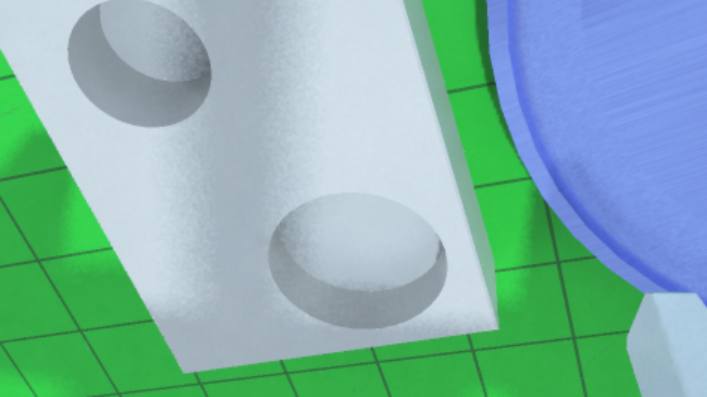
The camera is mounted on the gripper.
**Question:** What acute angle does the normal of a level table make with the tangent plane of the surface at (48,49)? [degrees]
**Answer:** about 90°

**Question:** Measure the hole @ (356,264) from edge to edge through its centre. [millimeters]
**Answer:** about 33 mm

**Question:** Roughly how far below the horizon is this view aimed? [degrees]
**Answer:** about 52°

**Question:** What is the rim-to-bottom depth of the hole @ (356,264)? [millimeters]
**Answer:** about 11 mm

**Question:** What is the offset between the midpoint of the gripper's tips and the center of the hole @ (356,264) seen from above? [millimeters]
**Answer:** about 27 mm

